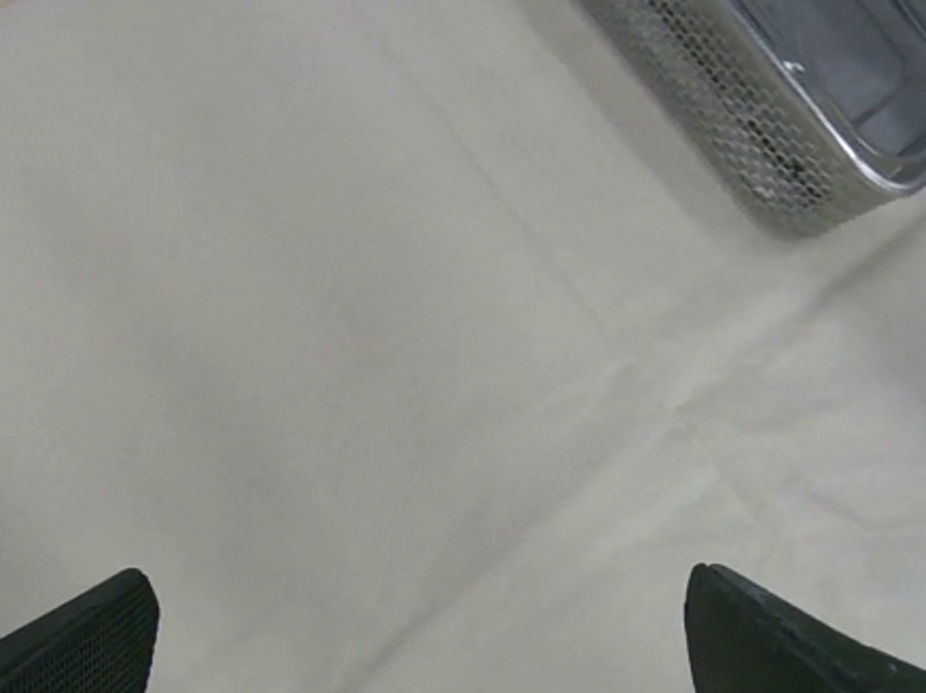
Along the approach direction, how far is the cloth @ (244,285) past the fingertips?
0.213 m.

